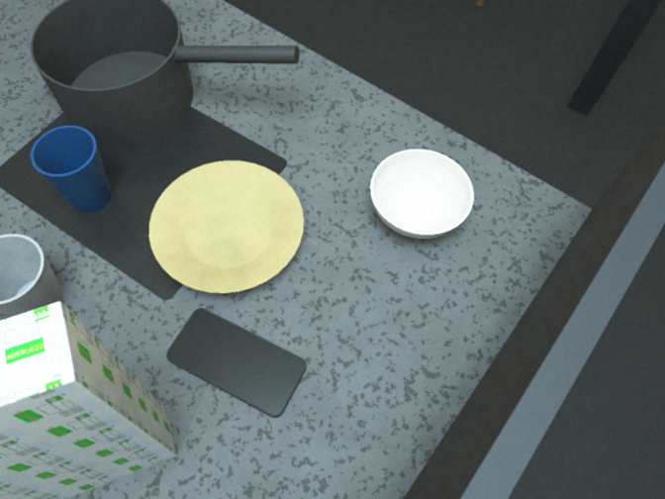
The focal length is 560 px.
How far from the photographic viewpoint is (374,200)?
0.71 meters

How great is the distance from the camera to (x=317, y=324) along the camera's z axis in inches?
26.86

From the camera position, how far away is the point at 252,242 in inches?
28.62

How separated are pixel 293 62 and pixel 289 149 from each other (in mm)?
136

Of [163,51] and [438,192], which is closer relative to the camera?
[438,192]

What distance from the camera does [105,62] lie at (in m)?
0.87

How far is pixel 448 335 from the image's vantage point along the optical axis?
683 millimetres

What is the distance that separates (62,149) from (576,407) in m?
1.27

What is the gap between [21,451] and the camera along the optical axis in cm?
40.4

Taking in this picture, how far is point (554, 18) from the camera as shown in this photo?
6.764 feet

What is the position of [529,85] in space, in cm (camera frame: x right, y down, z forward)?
(65.9, -54.8, 189.7)

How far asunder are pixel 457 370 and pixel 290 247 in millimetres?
252

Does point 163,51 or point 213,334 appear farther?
point 163,51

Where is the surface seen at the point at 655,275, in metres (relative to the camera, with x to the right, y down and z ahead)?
(0.886, 0.072, 1.572)

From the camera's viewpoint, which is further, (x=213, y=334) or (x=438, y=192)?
(x=438, y=192)

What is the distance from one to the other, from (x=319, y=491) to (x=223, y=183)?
410 millimetres

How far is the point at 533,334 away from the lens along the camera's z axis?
0.47 metres
